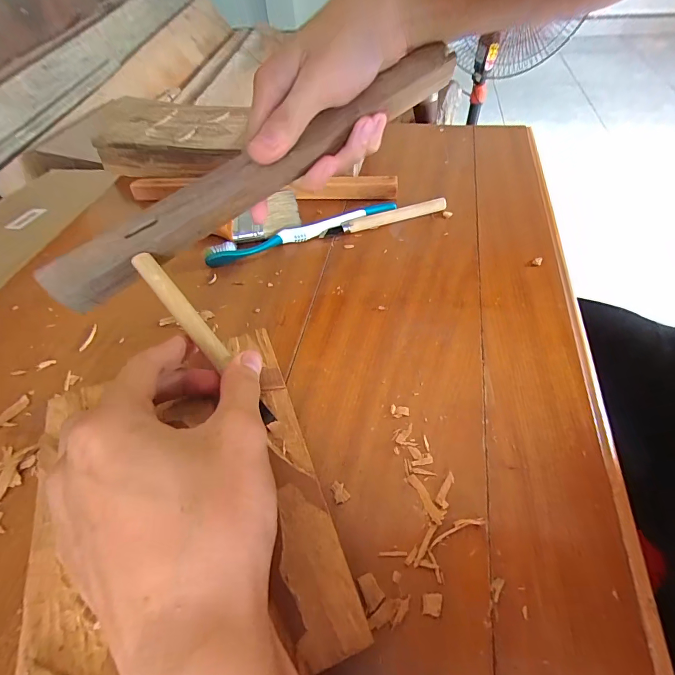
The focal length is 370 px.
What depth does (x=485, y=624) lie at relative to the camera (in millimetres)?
174

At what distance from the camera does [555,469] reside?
0.706ft

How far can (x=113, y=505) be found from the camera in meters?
0.12

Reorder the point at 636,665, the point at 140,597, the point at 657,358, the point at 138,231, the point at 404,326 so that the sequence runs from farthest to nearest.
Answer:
the point at 657,358 > the point at 404,326 > the point at 138,231 > the point at 636,665 > the point at 140,597

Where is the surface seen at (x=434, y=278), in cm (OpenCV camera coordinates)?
(8.3, -5.1, 32.2)

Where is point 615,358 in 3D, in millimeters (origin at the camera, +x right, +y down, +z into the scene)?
(292, 22, 394)

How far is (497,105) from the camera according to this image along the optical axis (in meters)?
2.25

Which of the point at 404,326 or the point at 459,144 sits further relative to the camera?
the point at 459,144

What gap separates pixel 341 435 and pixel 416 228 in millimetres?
222

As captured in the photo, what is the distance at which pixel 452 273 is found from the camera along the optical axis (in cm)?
32.5

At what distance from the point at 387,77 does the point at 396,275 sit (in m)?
0.14

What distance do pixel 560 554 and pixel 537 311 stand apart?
0.17 m

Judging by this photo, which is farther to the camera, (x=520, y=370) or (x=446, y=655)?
(x=520, y=370)

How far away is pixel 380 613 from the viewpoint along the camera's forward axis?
177 millimetres

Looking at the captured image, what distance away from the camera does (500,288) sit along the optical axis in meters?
0.31

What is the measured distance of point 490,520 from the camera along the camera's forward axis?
200 millimetres

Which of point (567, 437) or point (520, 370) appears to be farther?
point (520, 370)

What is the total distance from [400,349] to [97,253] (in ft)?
0.67

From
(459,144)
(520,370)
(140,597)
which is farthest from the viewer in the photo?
(459,144)

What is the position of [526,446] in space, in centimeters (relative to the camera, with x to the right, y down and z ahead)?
(11.3, 6.6, 22.5)

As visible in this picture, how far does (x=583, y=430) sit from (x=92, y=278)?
0.996 ft

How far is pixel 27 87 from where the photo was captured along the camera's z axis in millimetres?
886

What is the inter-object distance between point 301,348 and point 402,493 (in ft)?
0.40
